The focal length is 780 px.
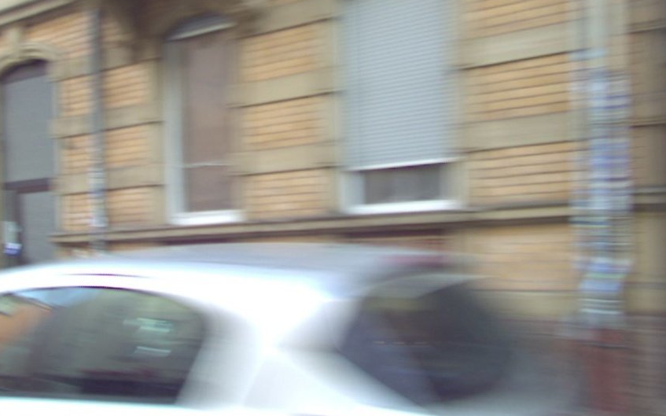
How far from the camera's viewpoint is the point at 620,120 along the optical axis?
20.5ft

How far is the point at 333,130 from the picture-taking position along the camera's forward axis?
749cm

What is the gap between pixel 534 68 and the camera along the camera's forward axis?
663 centimetres

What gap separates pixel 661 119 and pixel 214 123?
426 centimetres

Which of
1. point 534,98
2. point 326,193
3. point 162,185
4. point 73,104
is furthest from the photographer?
point 73,104

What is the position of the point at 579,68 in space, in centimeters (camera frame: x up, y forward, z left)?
(102, 648, -184)

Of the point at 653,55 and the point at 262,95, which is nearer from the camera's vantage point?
the point at 653,55

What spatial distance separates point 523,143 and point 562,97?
0.43 meters

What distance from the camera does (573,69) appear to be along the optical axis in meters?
6.48

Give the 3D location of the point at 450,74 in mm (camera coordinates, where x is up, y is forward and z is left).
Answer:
(1117, 7146, -972)

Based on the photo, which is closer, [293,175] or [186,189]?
[293,175]

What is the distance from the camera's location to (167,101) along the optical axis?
8.59m

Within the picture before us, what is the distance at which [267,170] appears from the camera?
7.73 metres

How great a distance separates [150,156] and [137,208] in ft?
1.90

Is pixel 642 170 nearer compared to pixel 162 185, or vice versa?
pixel 642 170

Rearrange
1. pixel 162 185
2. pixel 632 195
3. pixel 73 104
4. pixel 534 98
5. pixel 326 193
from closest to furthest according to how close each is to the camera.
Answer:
pixel 632 195
pixel 534 98
pixel 326 193
pixel 162 185
pixel 73 104

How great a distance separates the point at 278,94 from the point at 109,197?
2.47 m

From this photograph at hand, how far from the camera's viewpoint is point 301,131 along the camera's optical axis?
7598 millimetres

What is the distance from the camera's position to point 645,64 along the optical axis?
6213mm

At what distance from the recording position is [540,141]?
6.55 m

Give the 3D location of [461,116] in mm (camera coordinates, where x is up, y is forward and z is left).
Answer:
(734, 6891, -1038)

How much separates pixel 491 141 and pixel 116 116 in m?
4.23

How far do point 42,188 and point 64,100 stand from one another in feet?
3.91
